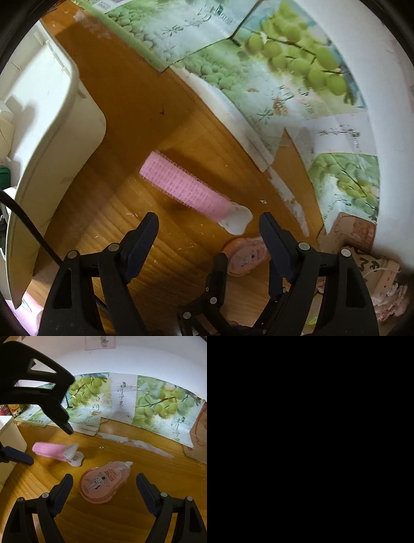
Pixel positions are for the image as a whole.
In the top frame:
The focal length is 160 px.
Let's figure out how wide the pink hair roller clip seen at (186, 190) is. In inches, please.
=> 1.0in
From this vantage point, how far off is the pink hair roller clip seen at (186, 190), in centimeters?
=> 12.5cm
